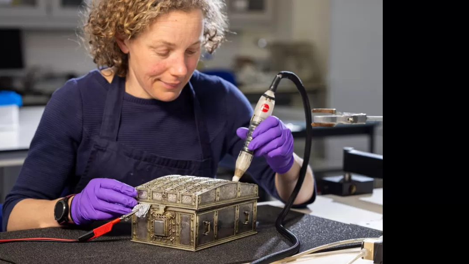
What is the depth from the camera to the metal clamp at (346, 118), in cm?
113.0
